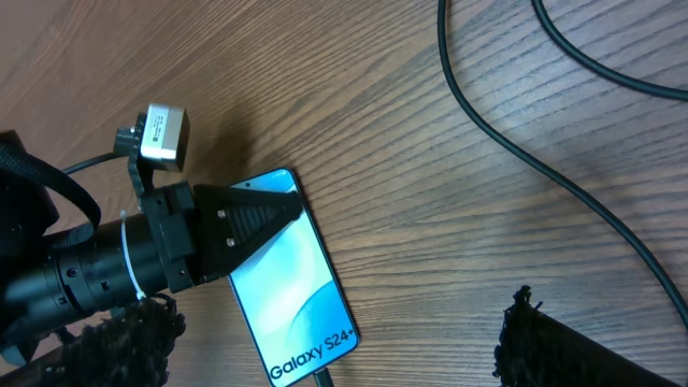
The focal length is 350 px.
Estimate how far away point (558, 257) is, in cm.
20.9
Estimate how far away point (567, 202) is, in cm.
20.3
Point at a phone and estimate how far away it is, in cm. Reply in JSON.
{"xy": [296, 290], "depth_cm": 27.7}
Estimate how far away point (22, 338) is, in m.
0.210
